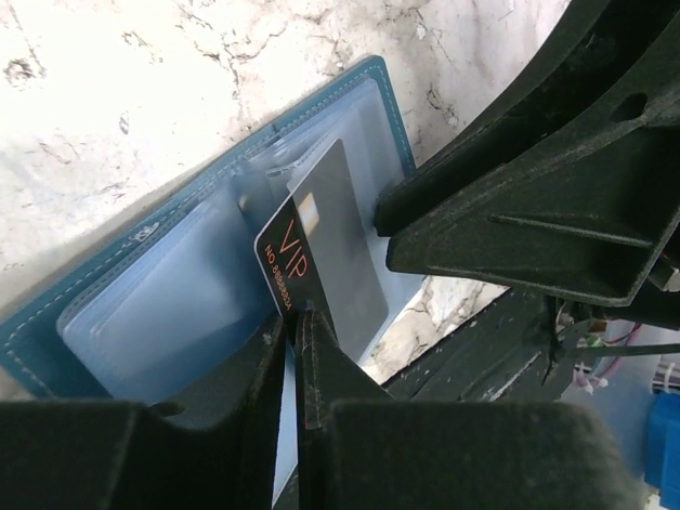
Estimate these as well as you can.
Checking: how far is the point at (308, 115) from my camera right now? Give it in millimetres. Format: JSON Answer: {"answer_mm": 162}
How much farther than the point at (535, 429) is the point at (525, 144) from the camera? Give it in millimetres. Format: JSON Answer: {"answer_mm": 138}
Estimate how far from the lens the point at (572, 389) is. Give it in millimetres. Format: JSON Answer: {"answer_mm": 417}
